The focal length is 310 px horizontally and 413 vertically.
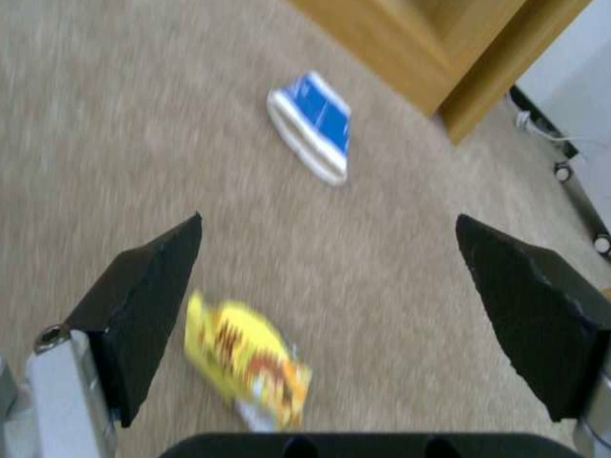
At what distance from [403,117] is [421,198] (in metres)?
0.17

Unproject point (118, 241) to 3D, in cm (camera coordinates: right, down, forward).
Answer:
(-15.9, 0.8, 26.5)

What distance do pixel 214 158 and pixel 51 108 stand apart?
0.482 feet

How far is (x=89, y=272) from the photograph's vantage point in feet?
0.80

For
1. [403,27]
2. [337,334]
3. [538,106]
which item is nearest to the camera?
[337,334]

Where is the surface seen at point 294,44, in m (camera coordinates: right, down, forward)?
(-0.020, -0.240, 0.542)

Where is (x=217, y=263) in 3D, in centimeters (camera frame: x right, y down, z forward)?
(-8.5, 2.5, 30.2)

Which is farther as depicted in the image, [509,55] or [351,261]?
[509,55]

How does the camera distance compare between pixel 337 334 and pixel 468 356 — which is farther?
pixel 468 356

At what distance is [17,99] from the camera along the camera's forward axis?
0.27 metres

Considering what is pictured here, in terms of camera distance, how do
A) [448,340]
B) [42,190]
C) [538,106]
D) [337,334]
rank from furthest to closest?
[538,106]
[448,340]
[337,334]
[42,190]

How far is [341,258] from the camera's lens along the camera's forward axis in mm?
396

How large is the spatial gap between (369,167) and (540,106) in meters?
1.45

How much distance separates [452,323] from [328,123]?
288 millimetres

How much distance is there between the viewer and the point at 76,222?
253mm

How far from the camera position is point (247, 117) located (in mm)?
406

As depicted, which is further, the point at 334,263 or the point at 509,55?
the point at 509,55

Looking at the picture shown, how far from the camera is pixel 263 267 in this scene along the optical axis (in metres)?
0.33

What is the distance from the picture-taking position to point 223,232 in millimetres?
321

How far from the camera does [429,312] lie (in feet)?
1.48

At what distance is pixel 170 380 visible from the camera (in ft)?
0.80

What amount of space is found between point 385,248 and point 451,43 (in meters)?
0.46

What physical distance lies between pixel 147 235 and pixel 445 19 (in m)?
0.76
